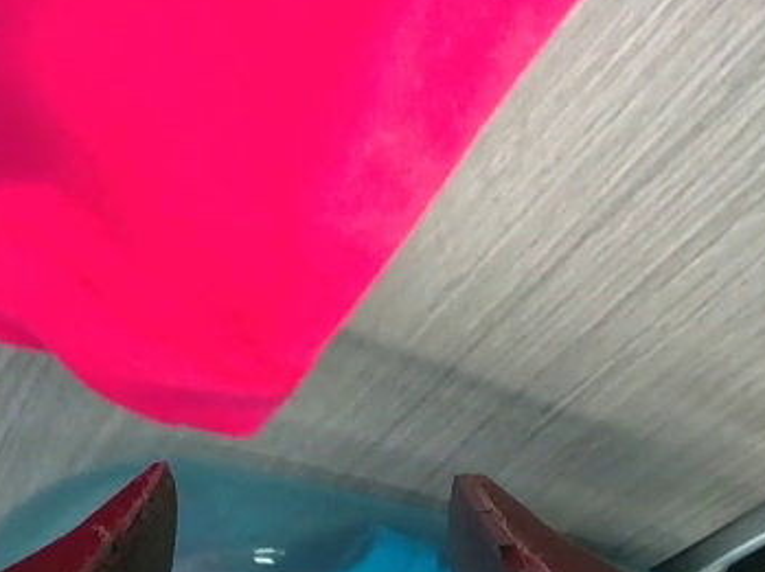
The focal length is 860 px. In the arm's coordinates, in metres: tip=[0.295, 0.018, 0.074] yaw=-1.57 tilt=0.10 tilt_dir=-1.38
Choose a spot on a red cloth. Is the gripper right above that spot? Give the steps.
Red cloth: at (106, 106)
Going straight down, the gripper lands at: (296, 270)
Offset right in the image ≈ -0.033 m
Offset up in the image ≈ 0.039 m
Image right, in the arm's axes = (cos(yaw), sin(yaw)) = (cos(-1.57), sin(-1.57)) = (0.001, -1.000)
Image up, in the arm's axes = (-sin(yaw), cos(yaw)) = (1.000, 0.001)
Move = offset right * image right + offset up * image up = -0.033 * (0.001, -1.000) + 0.039 * (1.000, 0.001) = (0.039, 0.033) m
New position = tip + move = (0.295, 0.018) + (0.039, 0.033) = (0.334, 0.051) m
Distance to move = sqrt(0.039^2 + 0.033^2) = 0.051 m
Lined up (within 0.02 m)? 0.051 >= 0.02, so no
